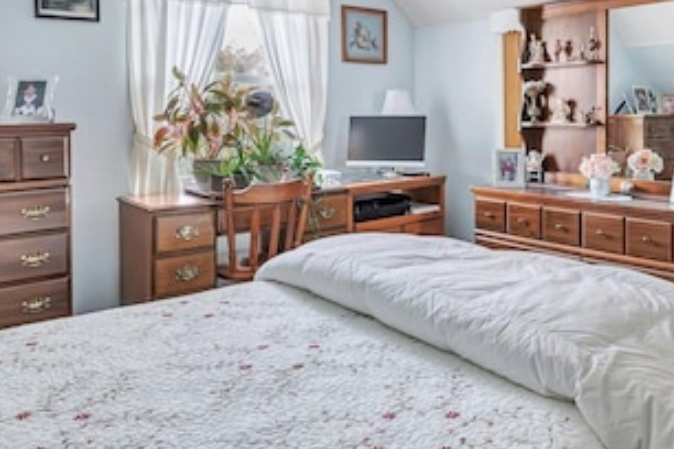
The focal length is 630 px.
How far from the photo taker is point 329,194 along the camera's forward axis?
3638 mm

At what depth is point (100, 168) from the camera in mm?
3532

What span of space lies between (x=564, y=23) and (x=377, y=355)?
3022 millimetres

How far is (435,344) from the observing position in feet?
5.11

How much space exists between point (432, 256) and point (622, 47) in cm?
234

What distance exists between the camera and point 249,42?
3969 millimetres

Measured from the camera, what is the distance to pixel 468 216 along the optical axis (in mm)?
4587

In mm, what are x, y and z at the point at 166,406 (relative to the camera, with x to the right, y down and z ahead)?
(-335, 351, 1351)

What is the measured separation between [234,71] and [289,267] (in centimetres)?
223

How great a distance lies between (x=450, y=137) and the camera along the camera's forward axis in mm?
4625

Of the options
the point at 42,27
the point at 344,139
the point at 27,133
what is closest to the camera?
the point at 27,133

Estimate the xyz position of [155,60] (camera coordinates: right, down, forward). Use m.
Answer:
(-1.04, -0.96, 3.57)

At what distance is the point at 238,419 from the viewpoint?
4.20 feet

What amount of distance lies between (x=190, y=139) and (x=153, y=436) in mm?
2413

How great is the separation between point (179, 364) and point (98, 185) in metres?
2.25

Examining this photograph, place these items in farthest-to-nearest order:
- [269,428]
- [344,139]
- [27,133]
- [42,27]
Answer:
[344,139] > [42,27] > [27,133] > [269,428]

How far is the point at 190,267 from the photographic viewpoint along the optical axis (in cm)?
325

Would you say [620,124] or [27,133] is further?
[620,124]

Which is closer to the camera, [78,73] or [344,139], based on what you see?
[78,73]

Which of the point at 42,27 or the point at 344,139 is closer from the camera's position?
the point at 42,27

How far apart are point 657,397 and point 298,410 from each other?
0.66m

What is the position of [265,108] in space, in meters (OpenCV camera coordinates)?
(-0.43, -0.73, 3.83)

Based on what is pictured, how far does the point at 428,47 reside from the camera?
466cm
